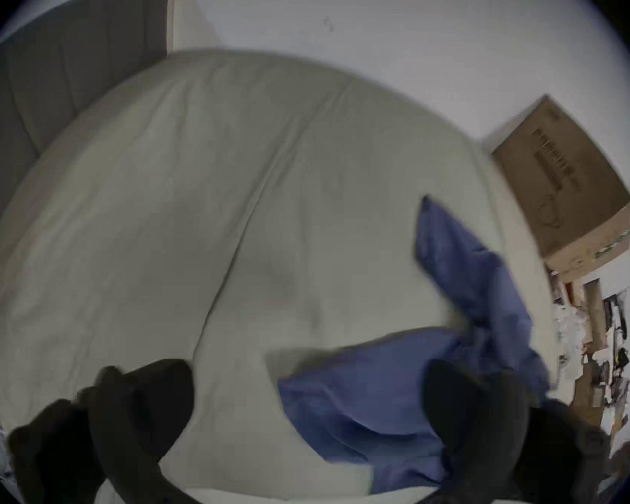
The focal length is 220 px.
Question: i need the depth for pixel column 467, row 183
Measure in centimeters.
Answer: Maybe 42.5 cm.

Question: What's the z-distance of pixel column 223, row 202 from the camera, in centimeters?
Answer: 21.5 cm, roughly.

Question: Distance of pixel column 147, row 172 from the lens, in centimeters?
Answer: Depth: 20.4 cm.

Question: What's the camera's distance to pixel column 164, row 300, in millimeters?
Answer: I'd estimate 156 mm.

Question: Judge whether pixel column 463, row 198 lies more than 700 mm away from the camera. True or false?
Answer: False

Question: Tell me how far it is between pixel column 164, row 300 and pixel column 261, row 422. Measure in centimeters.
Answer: I get 13.4 cm.

